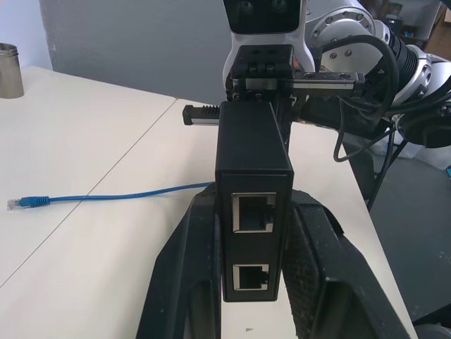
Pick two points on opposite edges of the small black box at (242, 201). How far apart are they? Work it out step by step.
Real size ~ 1.9 cm
Endpoints: (216, 201), (289, 201)
Size in the image = 289 - 216 = 73 px
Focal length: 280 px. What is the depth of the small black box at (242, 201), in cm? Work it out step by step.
Depth = focal length * real size / size in the image = 280 * 1.9 / 73 = 7.3 cm
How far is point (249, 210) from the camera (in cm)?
7.5
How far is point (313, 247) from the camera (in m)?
0.063
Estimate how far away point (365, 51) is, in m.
0.227
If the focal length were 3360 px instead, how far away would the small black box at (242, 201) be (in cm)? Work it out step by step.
Depth = focal length * real size / size in the image = 3360 * 1.9 / 73 = 87.5 cm
